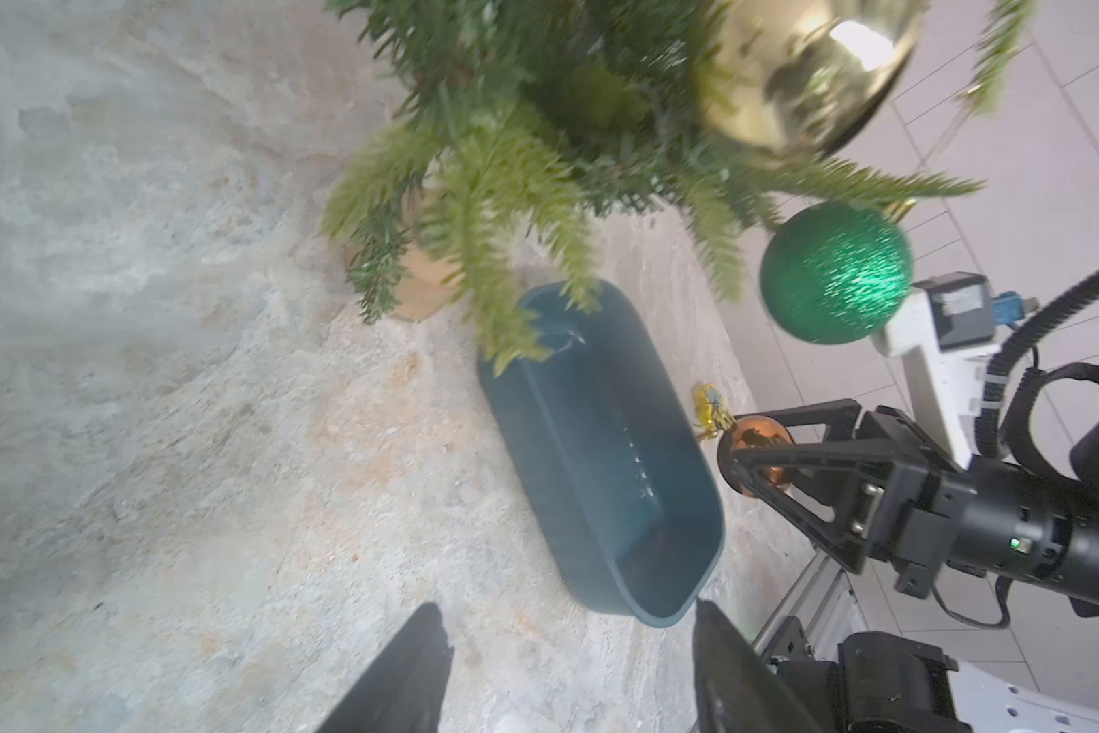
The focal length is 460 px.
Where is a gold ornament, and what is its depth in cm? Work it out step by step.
Position in the image: (815, 24)
Edge pixels: (703, 25), (911, 50)
Apparent size = √((911 − 703)² + (50 − 25)²) = 209 px
Physical size ≈ 5.2 cm
Depth = focal length × physical size ÷ apparent size = 460 × 5.2 ÷ 209 = 11.4 cm
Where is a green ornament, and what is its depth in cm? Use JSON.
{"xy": [837, 260], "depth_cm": 17.8}
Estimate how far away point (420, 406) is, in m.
0.308
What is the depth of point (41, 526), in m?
0.179
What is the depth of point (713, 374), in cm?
62.4
